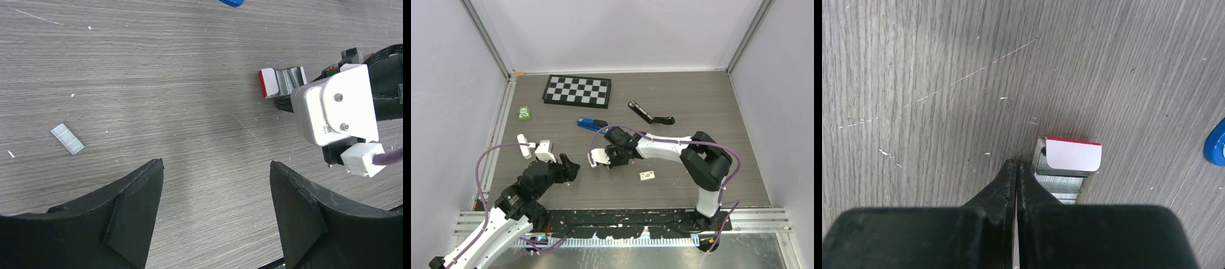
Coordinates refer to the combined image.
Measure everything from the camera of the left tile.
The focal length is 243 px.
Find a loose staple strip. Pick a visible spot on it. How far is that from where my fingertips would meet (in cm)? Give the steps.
Where the fingertips would meet: pixel (215, 165), depth: about 14.9 cm
Loose staple strip: pixel (67, 139), depth: about 22.0 cm
Ahead = object depth - fingertip depth = 22.0 - 14.9 = 7.1 cm
Right of the fingertips: about -13.6 cm
Down from the fingertips: about -1.5 cm
Distance = sqrt(ahead^2 + right^2 + down^2) = sqrt(7.1^2 + (-13.6)^2 + (-1.5)^2) = 15.4 cm
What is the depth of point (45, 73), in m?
0.221
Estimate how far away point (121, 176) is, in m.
0.235
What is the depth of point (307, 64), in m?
0.364
